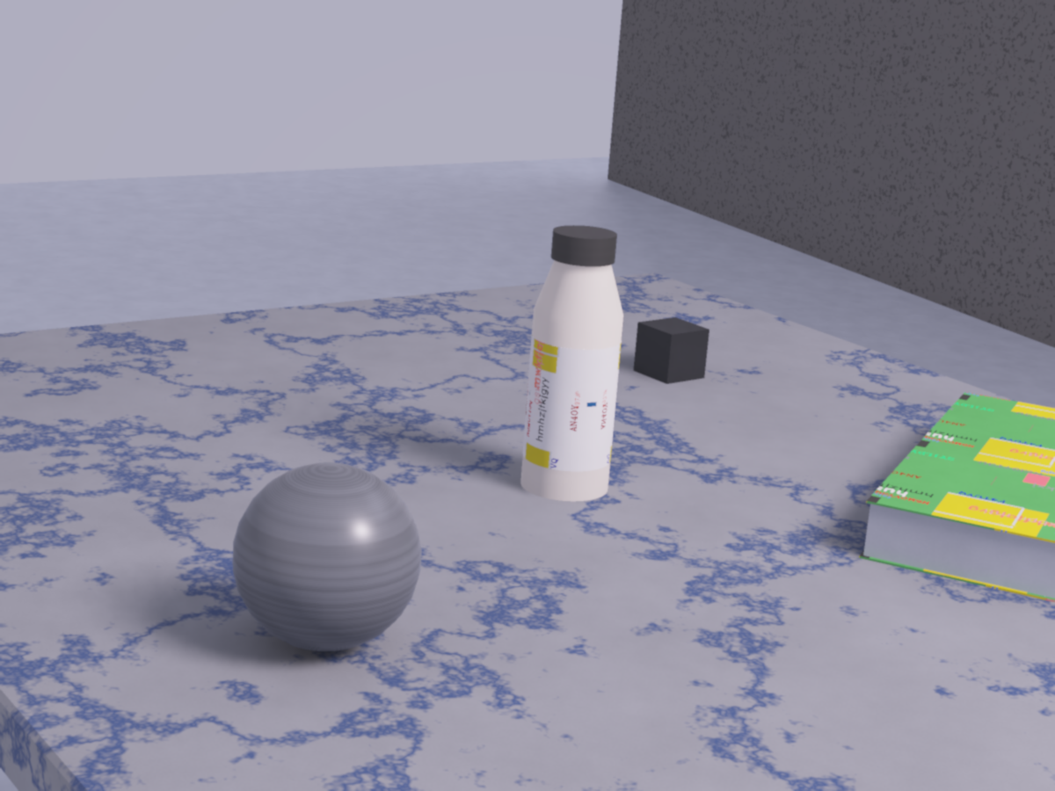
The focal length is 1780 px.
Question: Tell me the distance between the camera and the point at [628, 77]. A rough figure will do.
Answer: The point at [628, 77] sits about 563cm away.

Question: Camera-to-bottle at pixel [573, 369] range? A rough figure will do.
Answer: Its depth is about 83cm.

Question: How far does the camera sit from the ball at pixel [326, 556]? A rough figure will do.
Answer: About 63cm.

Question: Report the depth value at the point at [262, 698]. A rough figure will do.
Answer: 63cm.

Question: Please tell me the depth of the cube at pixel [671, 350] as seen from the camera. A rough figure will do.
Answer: 104cm from the camera.

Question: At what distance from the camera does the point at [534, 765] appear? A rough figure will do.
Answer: Depth: 60cm.

